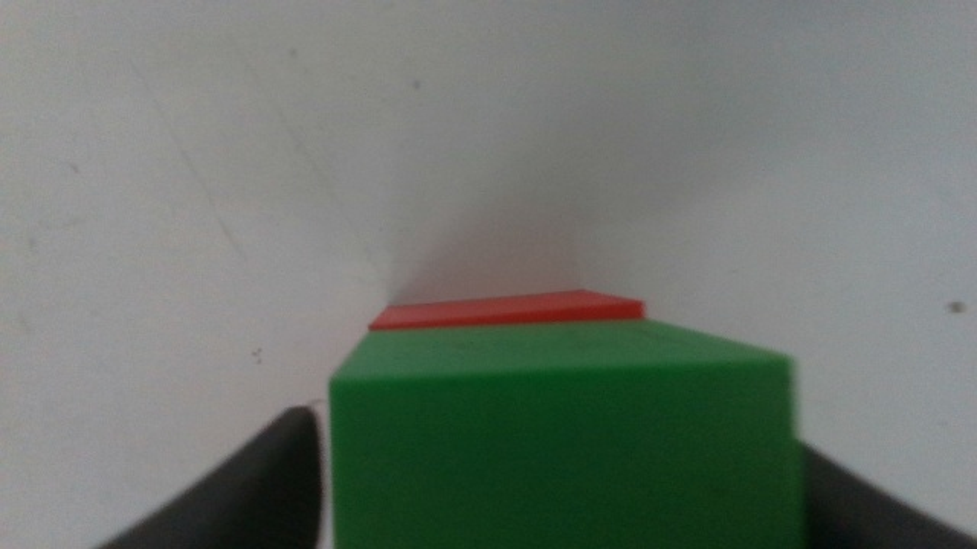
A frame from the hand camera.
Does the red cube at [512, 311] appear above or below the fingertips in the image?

Above

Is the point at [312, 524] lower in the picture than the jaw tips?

Yes

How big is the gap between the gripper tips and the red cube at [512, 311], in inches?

1.6in

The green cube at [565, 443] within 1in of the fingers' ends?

No

